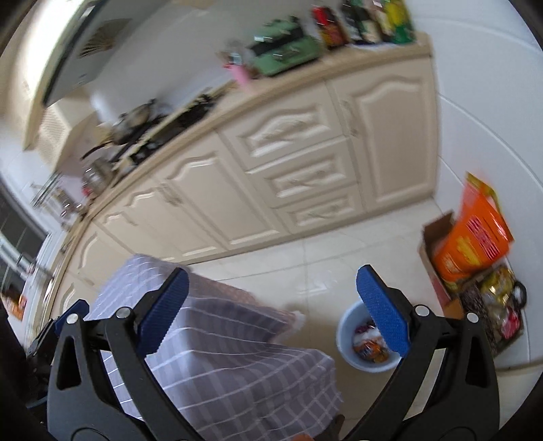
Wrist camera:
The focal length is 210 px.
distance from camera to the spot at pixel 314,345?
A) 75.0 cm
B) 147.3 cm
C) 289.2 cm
A
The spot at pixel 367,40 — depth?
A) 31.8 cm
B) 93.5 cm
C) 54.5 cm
C
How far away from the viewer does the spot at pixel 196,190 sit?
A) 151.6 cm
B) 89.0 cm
B
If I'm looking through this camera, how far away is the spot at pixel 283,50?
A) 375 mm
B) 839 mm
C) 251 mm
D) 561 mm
D
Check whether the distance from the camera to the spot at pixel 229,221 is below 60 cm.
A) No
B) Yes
A
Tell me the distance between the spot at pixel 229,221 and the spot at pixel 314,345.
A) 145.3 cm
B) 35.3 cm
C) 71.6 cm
C
